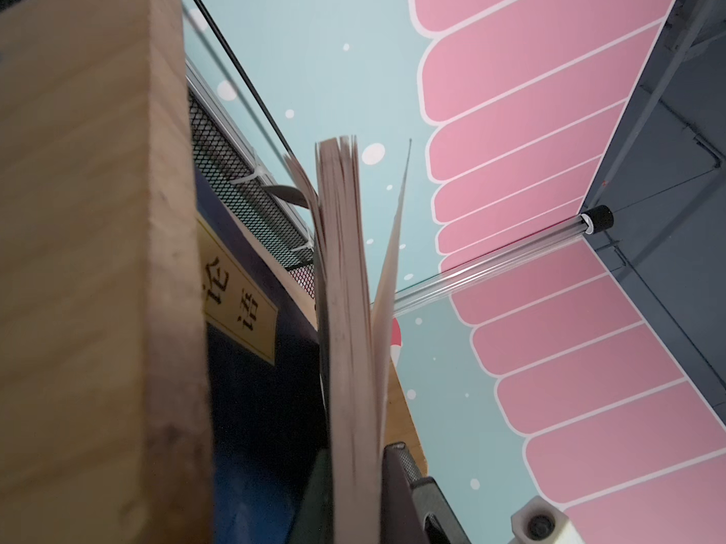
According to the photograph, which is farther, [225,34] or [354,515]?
[225,34]

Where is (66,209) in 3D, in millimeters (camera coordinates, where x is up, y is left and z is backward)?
(11, 55, -62)

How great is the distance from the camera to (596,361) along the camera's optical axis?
650 millimetres

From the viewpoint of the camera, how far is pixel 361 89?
1.187 feet

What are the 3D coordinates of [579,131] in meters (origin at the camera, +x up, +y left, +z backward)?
(0.202, -0.332, -0.539)

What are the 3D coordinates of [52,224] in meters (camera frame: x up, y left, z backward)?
(0.008, 0.056, -0.061)

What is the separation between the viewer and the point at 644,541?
538 mm

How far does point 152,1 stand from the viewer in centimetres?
9.4

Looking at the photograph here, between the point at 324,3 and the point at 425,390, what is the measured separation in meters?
0.63

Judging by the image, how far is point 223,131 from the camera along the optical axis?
295 millimetres

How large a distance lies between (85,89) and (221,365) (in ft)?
0.27

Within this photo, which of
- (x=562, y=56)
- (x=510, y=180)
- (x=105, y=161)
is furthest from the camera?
(x=510, y=180)

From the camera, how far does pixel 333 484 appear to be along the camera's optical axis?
0.08m

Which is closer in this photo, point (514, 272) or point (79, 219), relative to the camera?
point (79, 219)

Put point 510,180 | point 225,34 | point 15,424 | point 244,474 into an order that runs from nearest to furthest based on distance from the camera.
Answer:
point 15,424, point 244,474, point 225,34, point 510,180

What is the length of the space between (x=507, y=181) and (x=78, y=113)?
23.57 inches

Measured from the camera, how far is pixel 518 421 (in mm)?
643

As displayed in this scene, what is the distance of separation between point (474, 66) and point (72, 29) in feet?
1.27

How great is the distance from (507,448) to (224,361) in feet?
2.15

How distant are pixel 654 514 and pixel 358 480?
0.73 metres

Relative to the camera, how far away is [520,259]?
0.76 m

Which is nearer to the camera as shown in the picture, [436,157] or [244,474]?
[244,474]

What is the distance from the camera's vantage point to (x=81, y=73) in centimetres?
8.4
